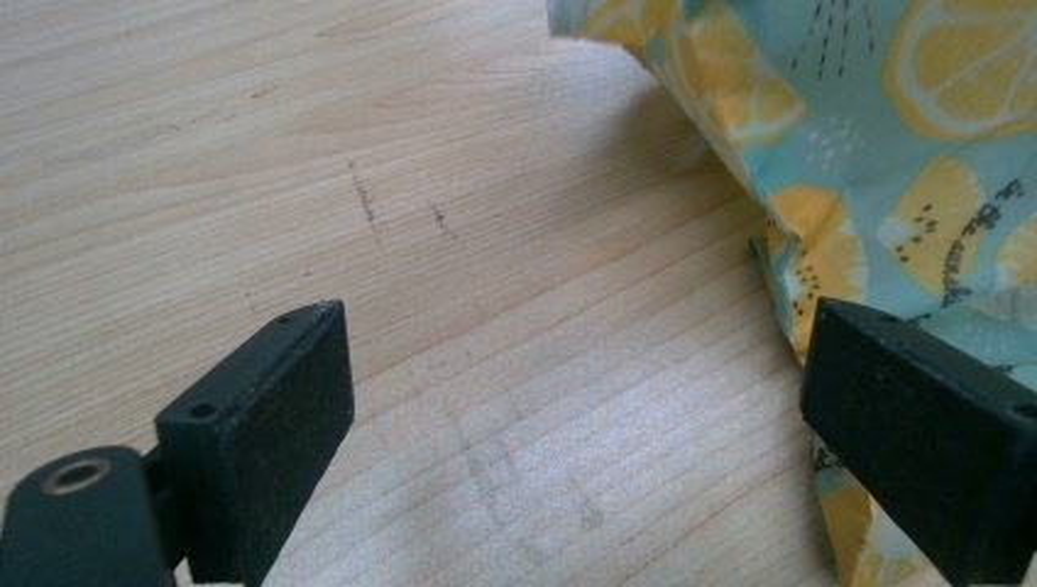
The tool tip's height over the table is 0.04 m.
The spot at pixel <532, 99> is 0.00 m above the table.
